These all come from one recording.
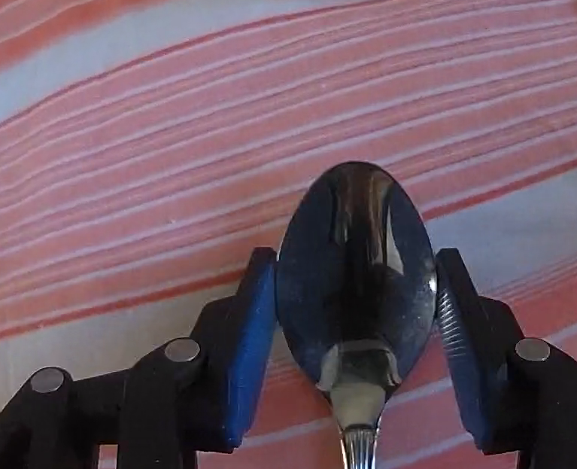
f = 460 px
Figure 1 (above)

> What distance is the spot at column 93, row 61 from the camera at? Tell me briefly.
Around 6.2in.
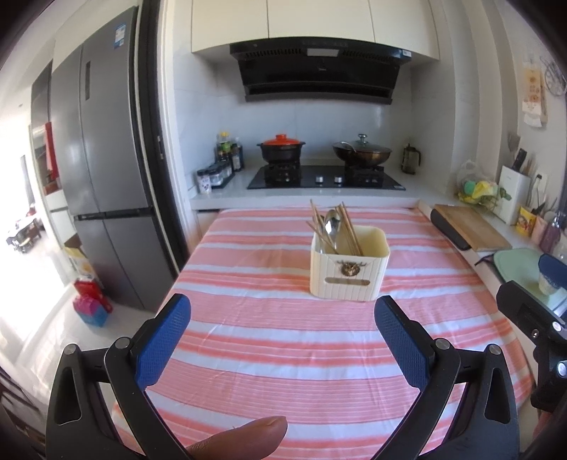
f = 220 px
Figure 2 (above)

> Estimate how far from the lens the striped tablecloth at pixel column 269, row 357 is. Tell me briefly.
Roughly 13.8in.
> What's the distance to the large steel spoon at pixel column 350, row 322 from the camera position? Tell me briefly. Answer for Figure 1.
Approximately 4.1in.
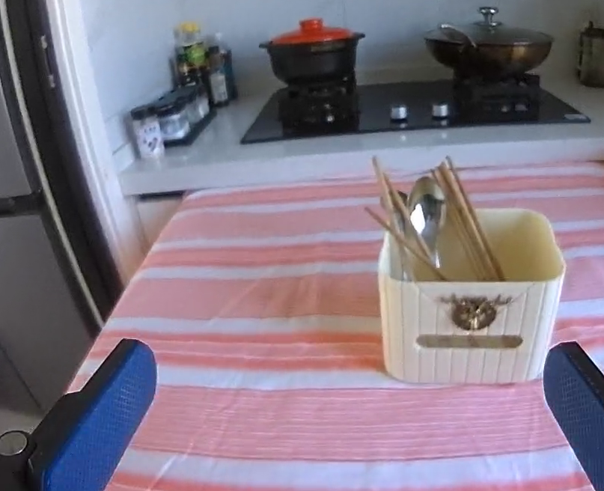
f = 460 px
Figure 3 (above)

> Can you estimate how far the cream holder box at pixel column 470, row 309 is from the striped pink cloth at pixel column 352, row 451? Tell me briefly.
~6.3in
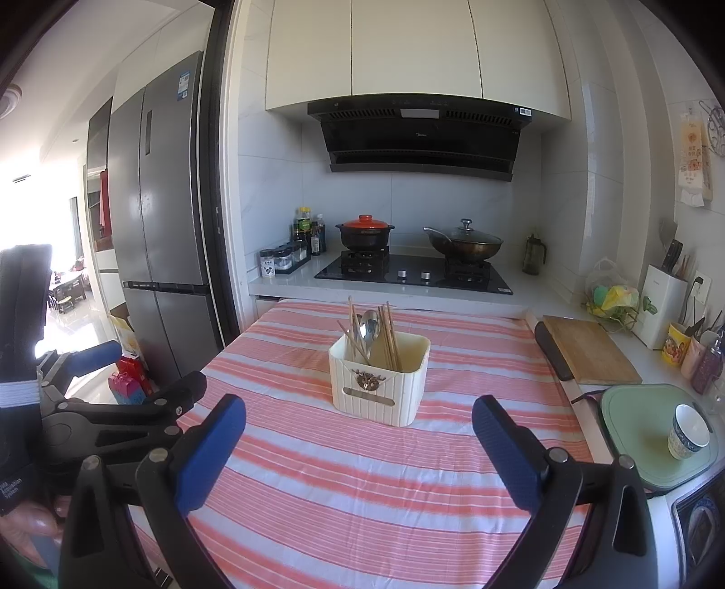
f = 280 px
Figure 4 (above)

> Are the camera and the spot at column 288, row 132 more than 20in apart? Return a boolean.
true
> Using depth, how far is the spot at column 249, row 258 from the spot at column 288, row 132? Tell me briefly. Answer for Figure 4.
Roughly 27.5in in a straight line.
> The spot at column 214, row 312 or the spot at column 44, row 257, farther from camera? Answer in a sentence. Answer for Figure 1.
The spot at column 44, row 257 is more distant.
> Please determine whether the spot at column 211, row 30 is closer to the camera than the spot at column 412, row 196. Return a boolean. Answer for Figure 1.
false
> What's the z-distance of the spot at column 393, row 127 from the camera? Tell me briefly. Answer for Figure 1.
About 5.3in from the camera.
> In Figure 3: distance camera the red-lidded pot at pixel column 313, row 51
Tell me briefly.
Around 37.9in.
